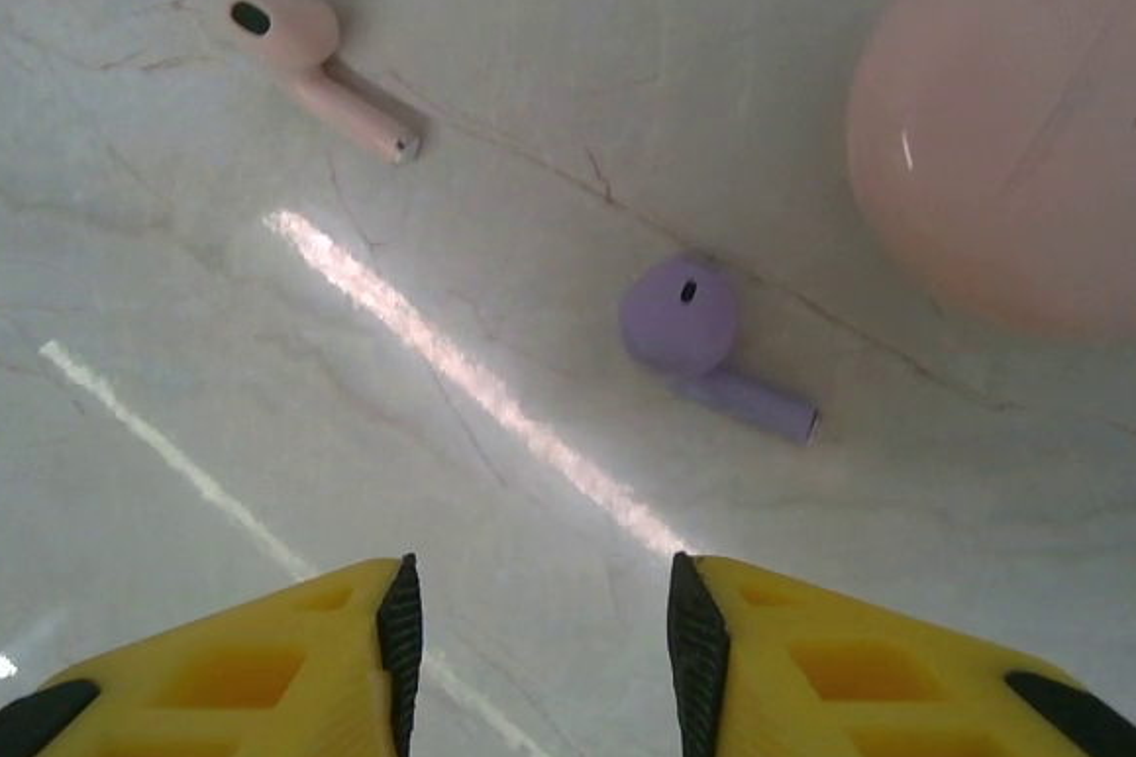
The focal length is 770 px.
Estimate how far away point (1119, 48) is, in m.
0.073
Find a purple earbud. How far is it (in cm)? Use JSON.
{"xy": [681, 310], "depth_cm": 10.4}
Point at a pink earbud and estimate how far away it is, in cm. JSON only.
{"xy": [285, 26], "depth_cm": 10.4}
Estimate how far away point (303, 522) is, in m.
0.143
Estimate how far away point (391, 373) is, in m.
0.129
